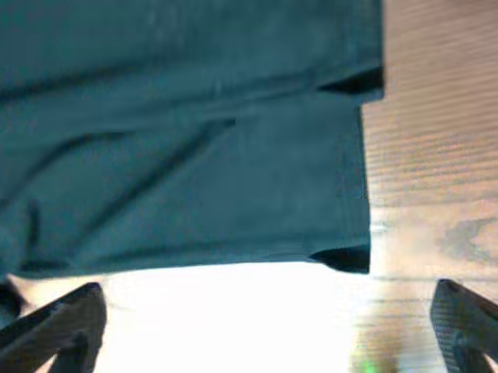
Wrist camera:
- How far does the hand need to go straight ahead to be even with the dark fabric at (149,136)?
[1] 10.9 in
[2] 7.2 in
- 2
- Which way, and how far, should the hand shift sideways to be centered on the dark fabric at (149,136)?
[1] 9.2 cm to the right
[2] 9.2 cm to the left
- 2
